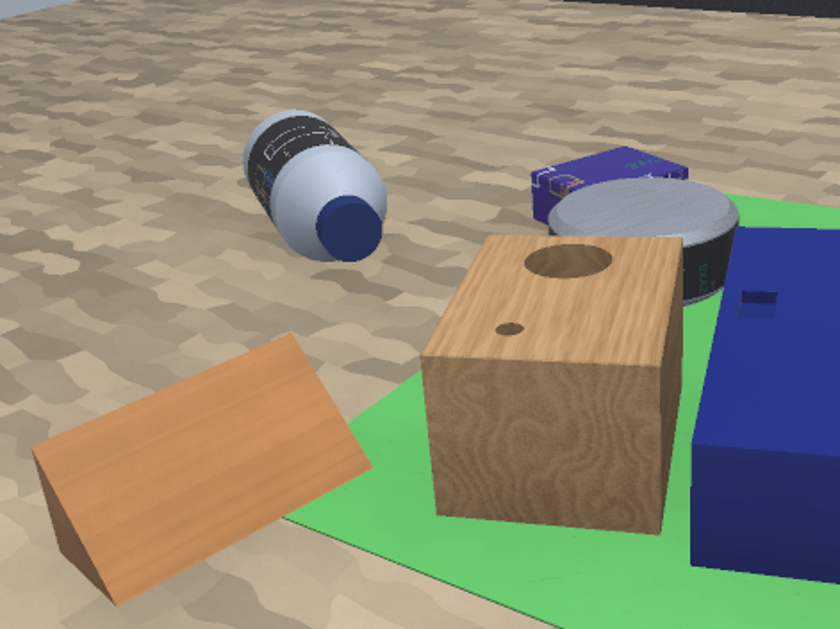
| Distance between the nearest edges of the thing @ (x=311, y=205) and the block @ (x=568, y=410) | 11.4 cm |
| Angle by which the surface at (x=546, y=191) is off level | 90° |
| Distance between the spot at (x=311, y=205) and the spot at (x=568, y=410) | 24.4 cm |
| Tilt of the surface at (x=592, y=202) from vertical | 90° |
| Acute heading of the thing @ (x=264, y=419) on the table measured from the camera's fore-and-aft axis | 51° |
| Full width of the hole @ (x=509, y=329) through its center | 0.9 cm |
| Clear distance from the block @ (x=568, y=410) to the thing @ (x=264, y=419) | 3.0 cm |
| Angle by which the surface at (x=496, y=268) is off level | 0° |
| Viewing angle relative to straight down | 65° |
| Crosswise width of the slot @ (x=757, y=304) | 1.2 cm |
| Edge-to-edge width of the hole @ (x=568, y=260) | 3.1 cm |
